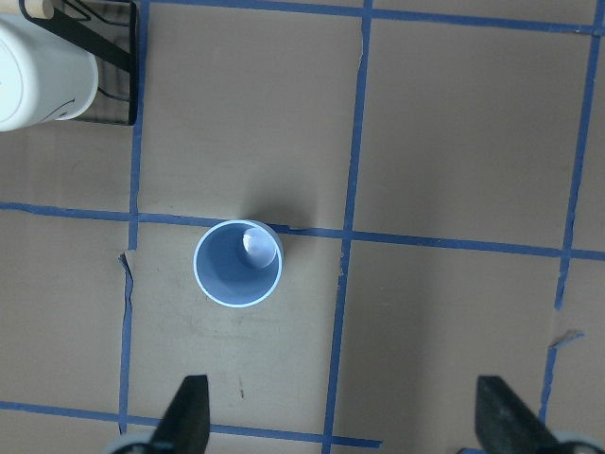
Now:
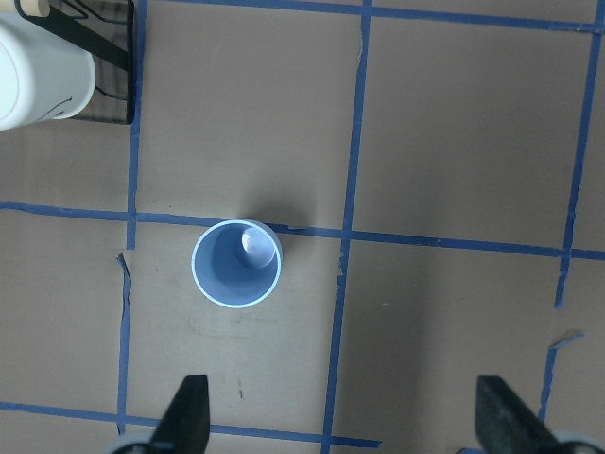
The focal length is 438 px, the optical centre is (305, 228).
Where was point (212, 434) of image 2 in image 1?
[213, 434]
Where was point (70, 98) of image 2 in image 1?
[73, 100]
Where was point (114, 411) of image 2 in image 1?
[116, 411]
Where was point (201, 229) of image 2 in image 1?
[203, 229]
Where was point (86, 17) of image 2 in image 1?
[89, 19]
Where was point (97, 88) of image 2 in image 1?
[100, 89]
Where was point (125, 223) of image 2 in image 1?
[127, 224]
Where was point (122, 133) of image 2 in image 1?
[124, 134]
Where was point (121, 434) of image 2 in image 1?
[122, 434]
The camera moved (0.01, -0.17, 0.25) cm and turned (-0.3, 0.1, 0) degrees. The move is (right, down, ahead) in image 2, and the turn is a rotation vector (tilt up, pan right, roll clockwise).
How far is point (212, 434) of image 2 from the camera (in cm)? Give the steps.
Same point in image 1: (213, 434)
Lens distortion: small
With the camera's turn undone = (213, 434) rotated by (0.3, -0.1, 0) degrees = (212, 431)
Shift in y = 431 - 434 = -3 px, too small to triangulate
Depth by eye ≈ 50.8 cm
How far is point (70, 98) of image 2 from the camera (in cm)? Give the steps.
Same point in image 1: (73, 100)
Lens distortion: small
With the camera's turn undone = (73, 100) rotated by (0.3, -0.1, 0) degrees = (72, 97)
Shift in x = 72 - 70 = 2 px, too small to triangulate
Depth by eye ≈ 38.2 cm
